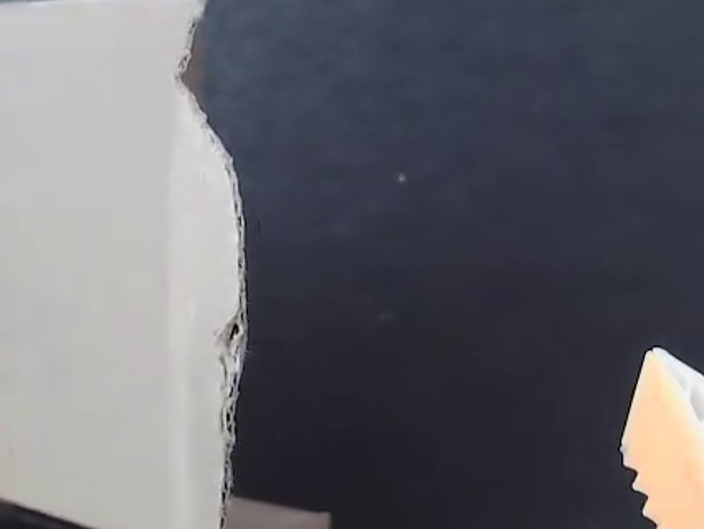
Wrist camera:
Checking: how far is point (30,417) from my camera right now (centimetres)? 20.4 centimetres.
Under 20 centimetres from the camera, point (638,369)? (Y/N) N.
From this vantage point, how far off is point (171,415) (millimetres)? 193 millimetres.
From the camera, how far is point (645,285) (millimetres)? 270 millimetres.
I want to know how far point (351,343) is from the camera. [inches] 11.5 inches.
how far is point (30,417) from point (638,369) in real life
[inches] 6.9 inches.
